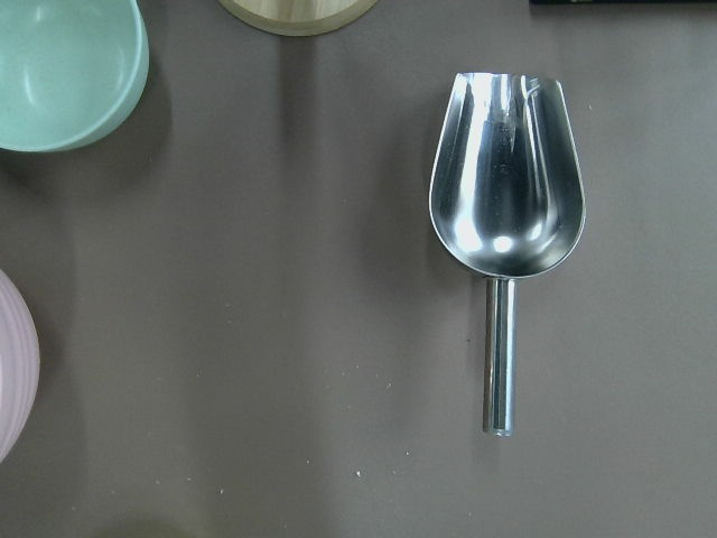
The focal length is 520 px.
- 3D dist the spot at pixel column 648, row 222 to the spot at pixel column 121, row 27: 38.4 cm
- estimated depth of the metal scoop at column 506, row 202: 33.7 cm
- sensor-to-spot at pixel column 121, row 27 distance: 34.8 cm
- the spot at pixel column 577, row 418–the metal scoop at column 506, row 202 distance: 16.1 cm
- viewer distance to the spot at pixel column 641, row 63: 36.0 cm
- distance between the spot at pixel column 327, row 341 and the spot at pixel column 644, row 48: 30.1 cm
